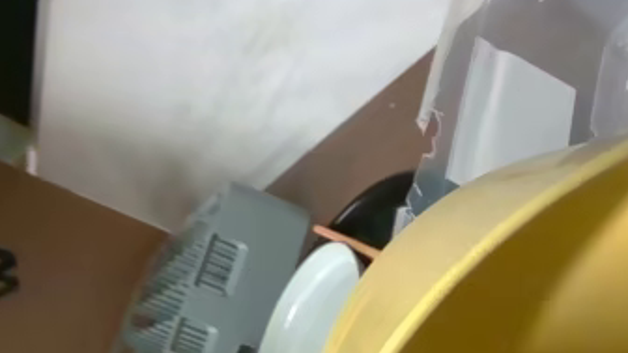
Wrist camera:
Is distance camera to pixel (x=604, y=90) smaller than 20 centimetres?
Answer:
no
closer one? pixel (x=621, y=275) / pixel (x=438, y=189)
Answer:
pixel (x=621, y=275)
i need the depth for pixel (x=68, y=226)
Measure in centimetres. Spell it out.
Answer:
one hundred sixteen centimetres
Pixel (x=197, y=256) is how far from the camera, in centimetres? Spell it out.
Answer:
sixty-six centimetres
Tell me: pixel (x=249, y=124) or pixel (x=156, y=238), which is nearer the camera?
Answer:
pixel (x=249, y=124)
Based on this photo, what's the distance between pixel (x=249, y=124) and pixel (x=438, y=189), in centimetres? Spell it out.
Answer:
sixty centimetres
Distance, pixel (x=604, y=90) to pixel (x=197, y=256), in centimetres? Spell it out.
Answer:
forty-six centimetres
